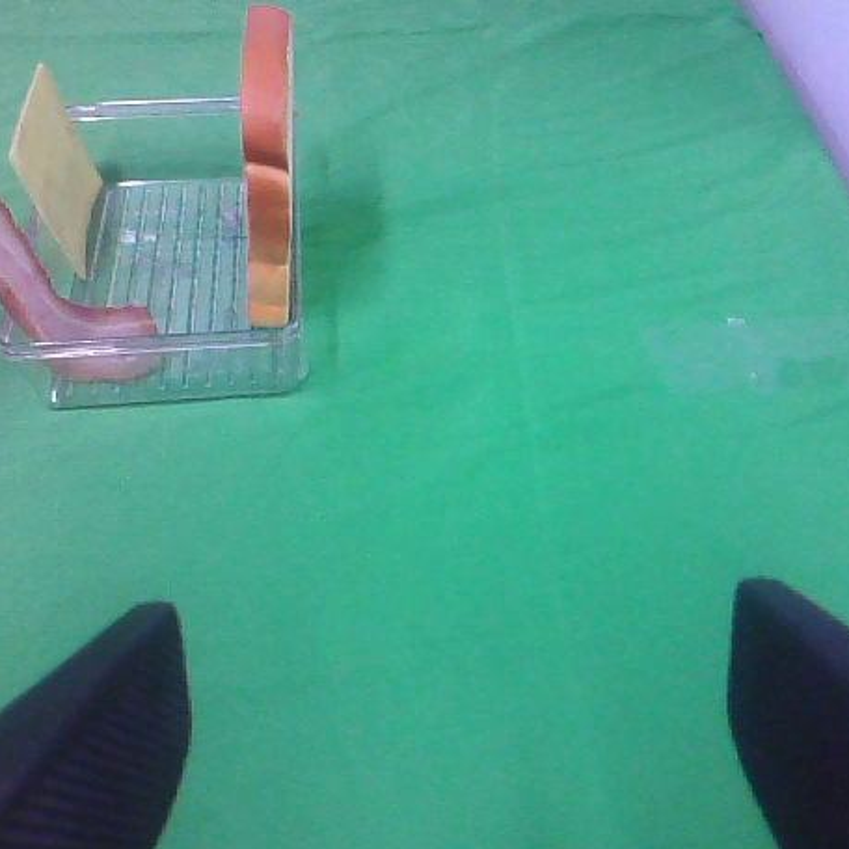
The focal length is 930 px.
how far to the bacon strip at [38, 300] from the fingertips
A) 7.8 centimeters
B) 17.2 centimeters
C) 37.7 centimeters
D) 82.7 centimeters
C) 37.7 centimeters
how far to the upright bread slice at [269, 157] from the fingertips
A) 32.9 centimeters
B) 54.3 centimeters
A) 32.9 centimeters
